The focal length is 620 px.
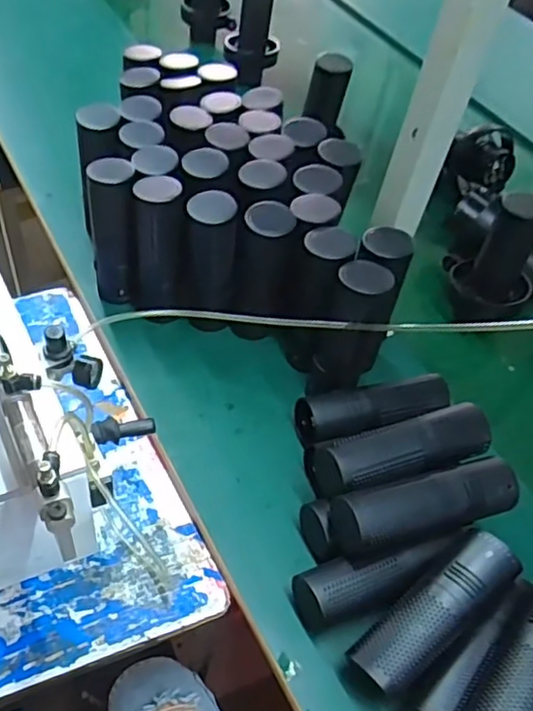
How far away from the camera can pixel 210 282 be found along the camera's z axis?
74.7 centimetres

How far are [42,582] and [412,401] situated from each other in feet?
1.40

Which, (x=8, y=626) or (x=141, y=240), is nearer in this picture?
(x=8, y=626)

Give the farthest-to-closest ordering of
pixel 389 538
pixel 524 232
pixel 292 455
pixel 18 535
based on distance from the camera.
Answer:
pixel 524 232 > pixel 292 455 > pixel 389 538 > pixel 18 535

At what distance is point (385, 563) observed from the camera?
0.56 meters

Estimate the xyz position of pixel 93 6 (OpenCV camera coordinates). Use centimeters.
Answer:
(-38.4, -71.7, 143.5)

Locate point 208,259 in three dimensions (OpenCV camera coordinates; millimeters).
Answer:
(-72, -99, 726)

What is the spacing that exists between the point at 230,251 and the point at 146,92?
0.29 meters

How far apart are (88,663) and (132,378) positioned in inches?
13.42

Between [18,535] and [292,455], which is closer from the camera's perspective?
[18,535]

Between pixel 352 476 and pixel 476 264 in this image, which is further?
pixel 476 264

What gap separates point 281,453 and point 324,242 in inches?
8.84

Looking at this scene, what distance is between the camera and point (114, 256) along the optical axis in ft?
2.54

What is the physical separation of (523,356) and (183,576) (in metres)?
0.51

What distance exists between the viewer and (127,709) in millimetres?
592

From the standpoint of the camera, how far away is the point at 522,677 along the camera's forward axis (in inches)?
18.26

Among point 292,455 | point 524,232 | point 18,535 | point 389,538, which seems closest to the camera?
point 18,535

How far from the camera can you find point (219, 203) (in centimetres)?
70.6

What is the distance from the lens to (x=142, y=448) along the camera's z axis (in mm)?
682

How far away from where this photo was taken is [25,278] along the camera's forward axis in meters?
1.27

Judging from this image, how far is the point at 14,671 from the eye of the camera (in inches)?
19.31

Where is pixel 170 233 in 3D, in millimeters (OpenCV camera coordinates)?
(-113, -127, 718)

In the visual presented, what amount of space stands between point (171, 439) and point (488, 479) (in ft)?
1.06
